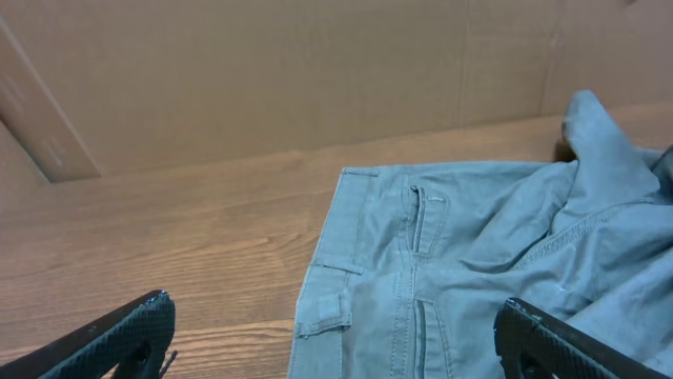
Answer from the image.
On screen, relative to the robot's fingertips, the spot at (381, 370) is lower.
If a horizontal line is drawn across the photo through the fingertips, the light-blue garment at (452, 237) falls above it.
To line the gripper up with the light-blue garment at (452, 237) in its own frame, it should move 118 mm to the right and 125 mm down.
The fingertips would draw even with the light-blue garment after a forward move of 224 mm.
